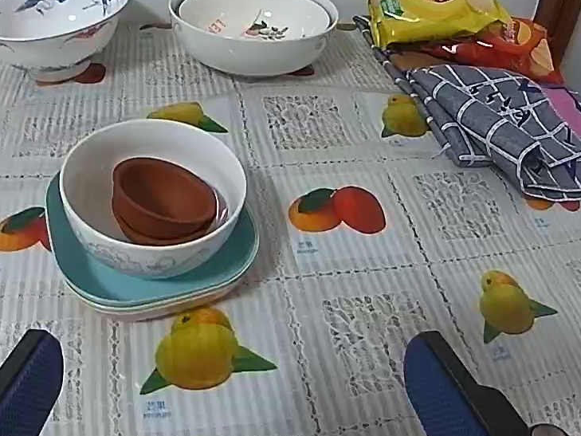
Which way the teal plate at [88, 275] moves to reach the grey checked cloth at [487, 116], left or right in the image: right.
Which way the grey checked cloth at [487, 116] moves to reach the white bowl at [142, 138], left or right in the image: left.
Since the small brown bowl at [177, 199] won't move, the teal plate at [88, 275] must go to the right in the image to meet it.
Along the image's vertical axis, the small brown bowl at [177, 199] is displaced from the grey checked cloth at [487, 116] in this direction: down.
